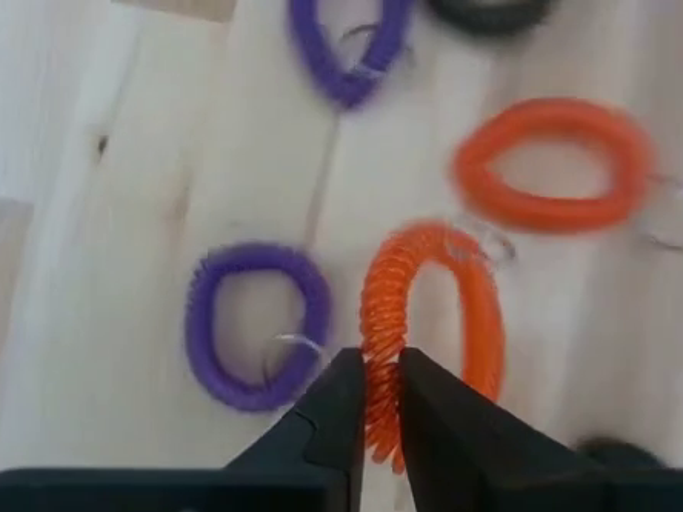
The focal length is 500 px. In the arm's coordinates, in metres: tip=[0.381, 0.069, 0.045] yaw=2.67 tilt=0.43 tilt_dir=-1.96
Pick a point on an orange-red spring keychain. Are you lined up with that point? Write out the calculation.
Orange-red spring keychain: pixel (431, 329)
Where the gripper would land: (374, 347)
Error right in the image: about 0.019 m
Error up in the image: about 0.006 m
Image right, in the arm's axes = (cos(yaw), sin(yaw)) = (cos(2.67), sin(2.67)) = (-0.891, 0.454)
Image up, in the arm's axes = (-sin(yaw), cos(yaw)) = (-0.454, -0.891)
Move = error right * image right + error up * image up = 0.019 * (-0.891, 0.454) + 0.006 * (-0.454, -0.891) = (-0.020, 0.003) m
Target = tip + move = (0.381, 0.069) + (-0.020, 0.003) = (0.361, 0.072) m
Distance to move = sqrt((-0.020)^2 + 0.003^2) = 0.02022 m
Lined up (within 0.02 m)? 0.02022 >= 0.02, so no
